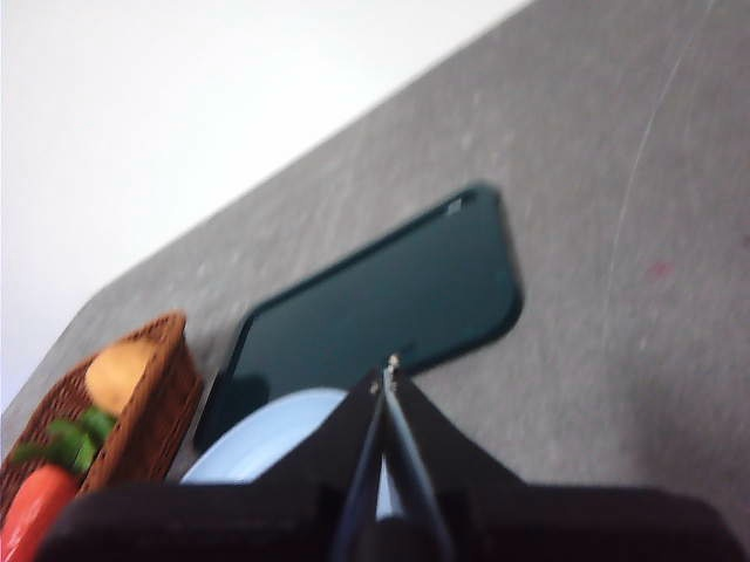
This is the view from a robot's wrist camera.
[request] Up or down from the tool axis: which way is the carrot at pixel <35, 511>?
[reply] Down
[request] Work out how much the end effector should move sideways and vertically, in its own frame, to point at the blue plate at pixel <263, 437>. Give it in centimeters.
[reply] Left 7 cm and down 13 cm
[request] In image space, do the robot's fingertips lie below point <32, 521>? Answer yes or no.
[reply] No
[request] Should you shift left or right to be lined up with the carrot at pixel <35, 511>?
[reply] Left
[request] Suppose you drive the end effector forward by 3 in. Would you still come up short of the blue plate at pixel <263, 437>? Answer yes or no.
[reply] Yes
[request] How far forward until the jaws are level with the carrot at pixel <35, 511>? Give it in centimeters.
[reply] 20 cm
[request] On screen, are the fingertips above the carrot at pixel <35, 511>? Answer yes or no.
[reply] Yes
